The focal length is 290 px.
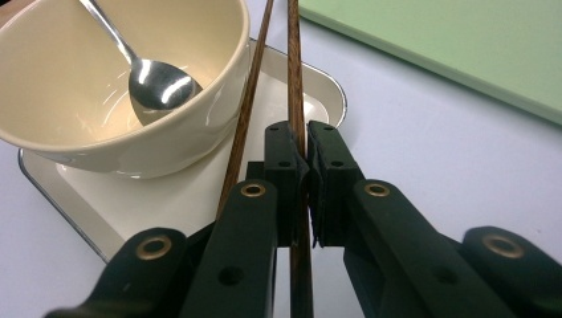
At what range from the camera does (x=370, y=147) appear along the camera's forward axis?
0.558 feet

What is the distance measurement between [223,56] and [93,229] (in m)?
0.123

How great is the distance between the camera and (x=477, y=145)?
0.547 ft

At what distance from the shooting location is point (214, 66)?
183 millimetres

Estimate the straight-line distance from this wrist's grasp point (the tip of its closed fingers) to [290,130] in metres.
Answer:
0.007

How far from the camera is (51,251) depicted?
15.3cm

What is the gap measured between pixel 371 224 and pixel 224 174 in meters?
0.115

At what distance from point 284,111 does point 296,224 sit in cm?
10.9

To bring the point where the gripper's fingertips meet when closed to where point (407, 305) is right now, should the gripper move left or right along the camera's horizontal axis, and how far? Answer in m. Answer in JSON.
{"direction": "right", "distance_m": 0.018}

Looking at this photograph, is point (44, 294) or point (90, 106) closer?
point (44, 294)

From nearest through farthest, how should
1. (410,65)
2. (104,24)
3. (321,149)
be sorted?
1. (321,149)
2. (104,24)
3. (410,65)

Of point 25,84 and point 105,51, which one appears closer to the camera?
point 25,84

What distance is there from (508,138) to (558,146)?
0.026 metres

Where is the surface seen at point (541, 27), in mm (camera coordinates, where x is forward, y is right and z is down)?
(207, 188, -96)

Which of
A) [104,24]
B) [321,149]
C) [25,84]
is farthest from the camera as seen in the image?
[104,24]

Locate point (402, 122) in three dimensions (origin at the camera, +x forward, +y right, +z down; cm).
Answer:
(17.8, 7.5, -2.3)

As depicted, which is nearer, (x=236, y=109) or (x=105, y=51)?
(x=236, y=109)

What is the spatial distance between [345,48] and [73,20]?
172 mm

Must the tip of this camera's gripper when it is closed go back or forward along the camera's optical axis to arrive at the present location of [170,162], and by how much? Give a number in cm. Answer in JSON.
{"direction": "forward", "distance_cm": 2.7}

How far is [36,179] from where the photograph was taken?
163 mm

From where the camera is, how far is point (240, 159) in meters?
0.157

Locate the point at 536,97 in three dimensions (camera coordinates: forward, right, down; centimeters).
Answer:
(17.3, 15.5, -3.8)

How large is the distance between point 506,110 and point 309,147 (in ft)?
0.494

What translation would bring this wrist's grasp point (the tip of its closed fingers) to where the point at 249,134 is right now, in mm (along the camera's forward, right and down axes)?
(71, -24, -11)

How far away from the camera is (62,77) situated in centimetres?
15.8

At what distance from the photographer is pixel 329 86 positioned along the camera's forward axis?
0.578ft

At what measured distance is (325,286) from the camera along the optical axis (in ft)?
0.441
